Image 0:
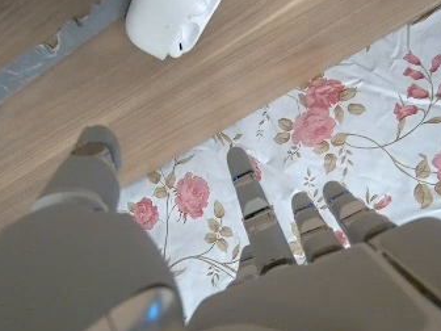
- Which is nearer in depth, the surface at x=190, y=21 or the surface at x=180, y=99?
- The surface at x=190, y=21.
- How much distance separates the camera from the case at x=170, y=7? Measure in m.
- 0.191 m.
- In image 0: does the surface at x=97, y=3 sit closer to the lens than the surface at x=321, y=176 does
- Yep.
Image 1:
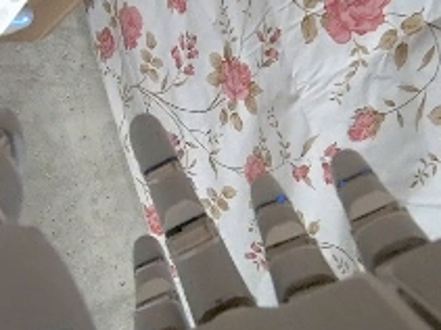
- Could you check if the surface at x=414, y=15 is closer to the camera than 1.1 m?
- Yep.
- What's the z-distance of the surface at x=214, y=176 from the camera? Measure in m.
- 0.737 m.
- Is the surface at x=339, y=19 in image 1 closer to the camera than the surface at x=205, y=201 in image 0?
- Nope.
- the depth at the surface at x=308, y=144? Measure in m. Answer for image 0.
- 0.415 m.
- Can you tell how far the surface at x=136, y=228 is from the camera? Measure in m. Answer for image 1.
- 0.977 m.
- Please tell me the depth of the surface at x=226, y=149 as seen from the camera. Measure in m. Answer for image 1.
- 0.712 m.
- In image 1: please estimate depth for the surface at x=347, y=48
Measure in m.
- 0.559 m.
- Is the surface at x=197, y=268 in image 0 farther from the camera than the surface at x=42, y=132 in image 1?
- Nope.
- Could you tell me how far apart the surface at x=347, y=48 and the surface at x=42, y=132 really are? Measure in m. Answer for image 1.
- 0.575 m.
